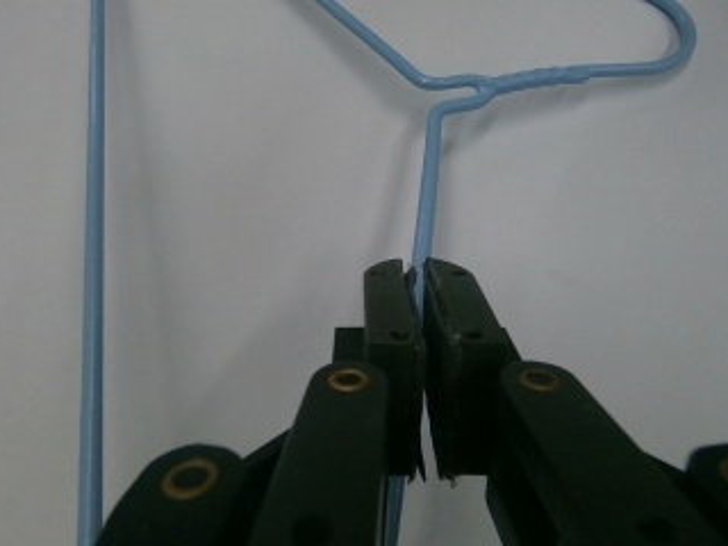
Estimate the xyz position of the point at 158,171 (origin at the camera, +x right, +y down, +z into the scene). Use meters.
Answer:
(-0.066, -0.032, 0.157)

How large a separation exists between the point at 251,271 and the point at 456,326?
0.264ft

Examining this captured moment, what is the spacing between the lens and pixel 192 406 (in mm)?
129

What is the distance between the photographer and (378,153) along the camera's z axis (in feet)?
0.51

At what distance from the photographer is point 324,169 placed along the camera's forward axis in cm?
15.5

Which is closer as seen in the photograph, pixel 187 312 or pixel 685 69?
pixel 187 312

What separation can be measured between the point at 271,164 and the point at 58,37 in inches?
4.08

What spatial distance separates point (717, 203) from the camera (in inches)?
5.67

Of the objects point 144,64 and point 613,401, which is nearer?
point 613,401

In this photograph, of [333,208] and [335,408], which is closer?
[335,408]

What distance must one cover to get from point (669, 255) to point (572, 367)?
4.5 centimetres

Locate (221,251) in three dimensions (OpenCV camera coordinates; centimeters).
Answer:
(-4.2, -0.6, 14.6)

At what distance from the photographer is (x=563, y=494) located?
0.05 meters

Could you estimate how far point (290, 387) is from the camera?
0.425 feet

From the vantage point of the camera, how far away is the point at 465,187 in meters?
0.15

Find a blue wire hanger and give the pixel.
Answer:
[424, 214]

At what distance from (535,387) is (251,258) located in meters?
0.10

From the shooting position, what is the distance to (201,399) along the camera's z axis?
5.11 inches
